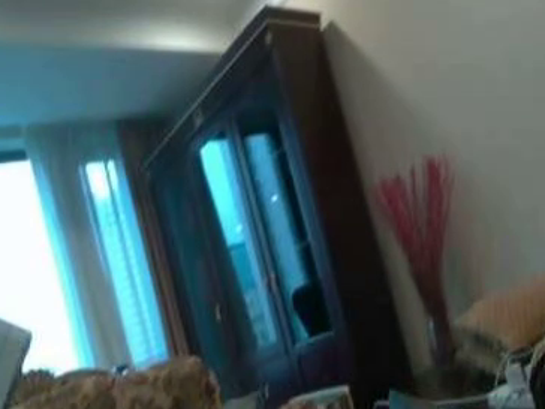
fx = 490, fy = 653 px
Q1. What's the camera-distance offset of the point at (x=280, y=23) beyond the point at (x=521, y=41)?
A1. Around 0.60 meters, I think.

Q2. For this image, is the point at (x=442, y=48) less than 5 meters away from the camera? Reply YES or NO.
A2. YES

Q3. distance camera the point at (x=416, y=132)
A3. About 2.43 meters from the camera.

